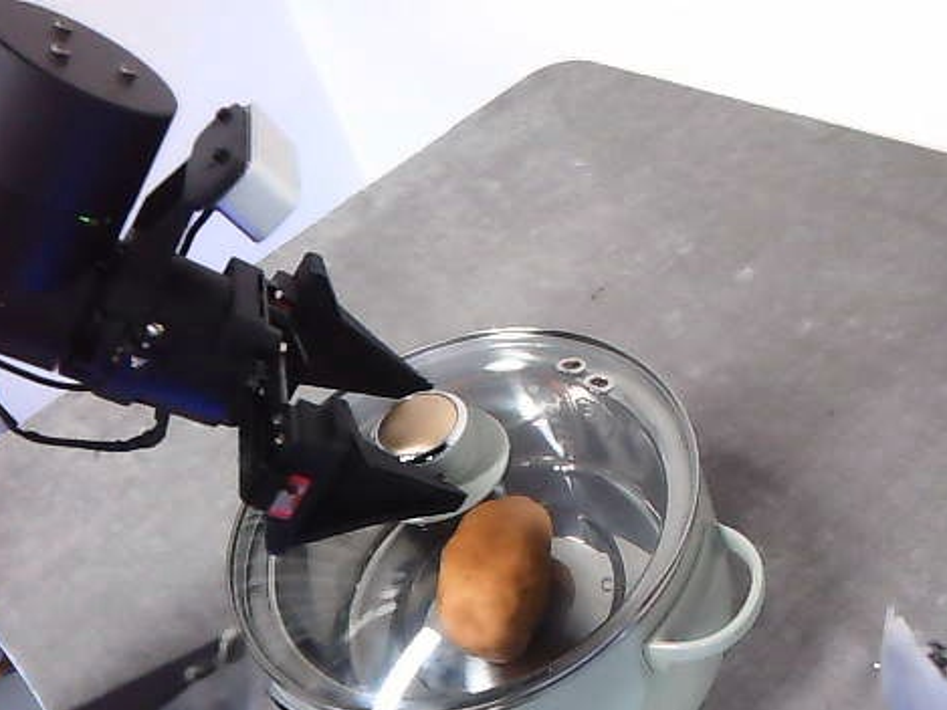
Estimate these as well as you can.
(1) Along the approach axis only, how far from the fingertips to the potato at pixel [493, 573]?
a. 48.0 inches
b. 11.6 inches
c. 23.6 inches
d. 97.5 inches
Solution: b
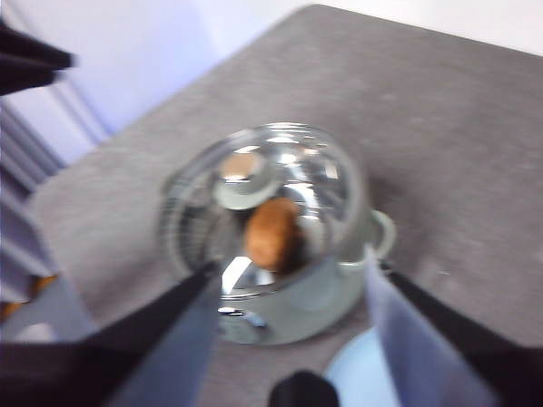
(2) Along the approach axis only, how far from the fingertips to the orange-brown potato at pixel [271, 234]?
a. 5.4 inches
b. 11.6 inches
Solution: b
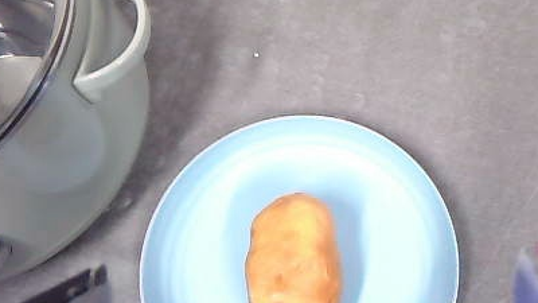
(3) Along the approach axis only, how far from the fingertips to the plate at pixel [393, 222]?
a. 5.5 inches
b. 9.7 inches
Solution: b
